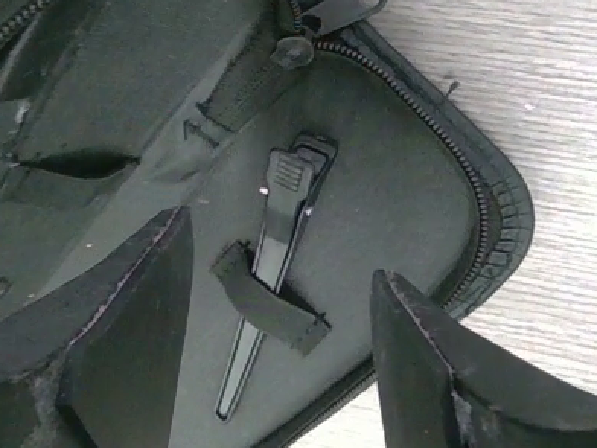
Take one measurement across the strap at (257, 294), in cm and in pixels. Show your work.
True span ≈ 4.3 cm
Endpoints: (219, 259), (314, 345)
Span in the image = √((314 − 219)² + (345 − 259)²) = 128 px
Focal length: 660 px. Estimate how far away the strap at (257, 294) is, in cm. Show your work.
Depth = focal length × true span ÷ span in the image = 660 × 4.3 ÷ 128 = 22.2 cm
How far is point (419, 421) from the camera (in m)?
0.088
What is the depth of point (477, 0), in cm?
18.0
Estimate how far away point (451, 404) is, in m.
0.075
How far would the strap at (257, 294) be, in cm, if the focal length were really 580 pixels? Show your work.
Depth = focal length × true span ÷ span in the image = 580 × 4.3 ÷ 128 = 19.5 cm
